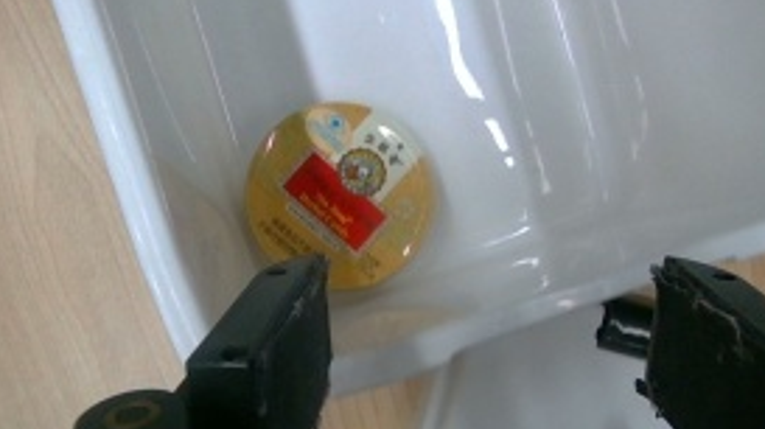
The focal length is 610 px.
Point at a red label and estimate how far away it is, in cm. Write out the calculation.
Position in the image: (343, 211)
Edges: (297, 169), (371, 233)
Size in pixels = sqrt((371 - 297)**2 + (233 - 169)**2) = 98 px
True size ~ 3.6 cm
Depth = focal length * true size / size in pixels = 610 * 3.6 / 98 = 22.4 cm
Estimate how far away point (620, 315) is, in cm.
24.6
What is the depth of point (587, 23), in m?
0.272
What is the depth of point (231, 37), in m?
0.246
